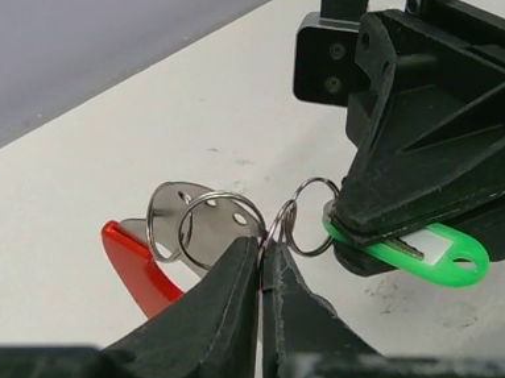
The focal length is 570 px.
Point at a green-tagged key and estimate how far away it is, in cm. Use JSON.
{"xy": [434, 252], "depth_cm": 15.9}
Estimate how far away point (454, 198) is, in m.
0.167
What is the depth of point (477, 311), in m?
0.346
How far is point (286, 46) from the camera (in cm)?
60.4
